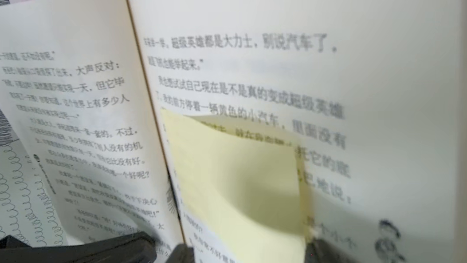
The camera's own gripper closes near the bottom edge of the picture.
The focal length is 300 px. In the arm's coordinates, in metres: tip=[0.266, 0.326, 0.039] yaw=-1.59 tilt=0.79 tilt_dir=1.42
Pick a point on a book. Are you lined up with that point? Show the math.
Book: pixel (314, 38)
Going straight down, the gripper lands at: (276, 232)
Error right in the picture ≈ 0.010 m
Error up in the picture ≈ 0.066 m
Picture right, in the arm's axes = (cos(yaw), sin(yaw)) = (cos(-1.59), sin(-1.59)) = (-0.019, -1.000)
Picture up, in the arm's axes = (-sin(yaw), cos(yaw)) = (1.000, -0.019)
Move = error right · picture right + error up · picture up = 0.010 · (-0.019, -1.000) + 0.066 · (1.000, -0.019) = (0.066, -0.011) m
Target = tip + move = (0.266, 0.326) + (0.066, -0.011) = (0.332, 0.315) m
Distance to move = √(0.066² + (-0.011)²) = 0.067 m
Lined up (within 0.02 m)? 0.067 ≥ 0.02, so no
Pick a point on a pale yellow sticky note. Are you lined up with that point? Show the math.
Pale yellow sticky note: pixel (237, 175)
Going straight down, the gripper lands at: (276, 232)
Error right in the picture ≈ -0.017 m
Error up in the picture ≈ 0.015 m
Picture right, in the arm's axes = (cos(yaw), sin(yaw)) = (cos(-1.59), sin(-1.59)) = (-0.019, -1.000)
Picture up, in the arm's axes = (-sin(yaw), cos(yaw)) = (1.000, -0.019)
Move = error right · picture right + error up · picture up = -0.017 · (-0.019, -1.000) + 0.015 · (1.000, -0.019) = (0.015, 0.017) m
Target = tip + move = (0.266, 0.326) + (0.015, 0.017) = (0.281, 0.343) m
Distance to move = √(0.015² + 0.017²) = 0.023 m
Lined up (within 0.02 m)? 0.023 ≥ 0.02, so no
